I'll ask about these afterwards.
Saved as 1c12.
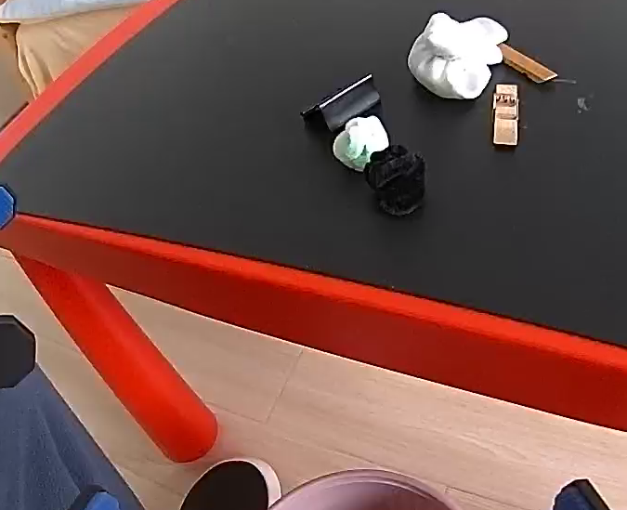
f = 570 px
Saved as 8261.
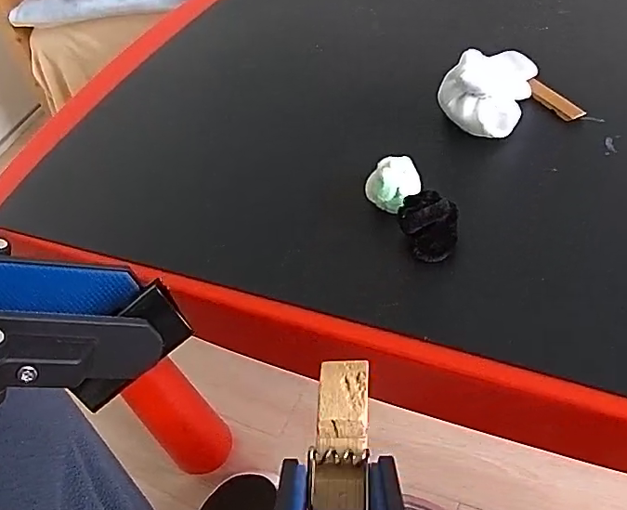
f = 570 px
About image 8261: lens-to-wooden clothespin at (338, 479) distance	12 centimetres.
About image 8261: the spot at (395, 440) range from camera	69 centimetres.
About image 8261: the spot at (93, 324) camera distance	14 centimetres.
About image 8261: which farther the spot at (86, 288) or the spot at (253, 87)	The spot at (253, 87).
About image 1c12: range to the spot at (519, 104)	30 centimetres.
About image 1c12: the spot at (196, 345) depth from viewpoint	83 centimetres.
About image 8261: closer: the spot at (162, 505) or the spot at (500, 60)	The spot at (500, 60).
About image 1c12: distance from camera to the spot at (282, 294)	25 centimetres.
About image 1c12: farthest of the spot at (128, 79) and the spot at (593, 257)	The spot at (128, 79).
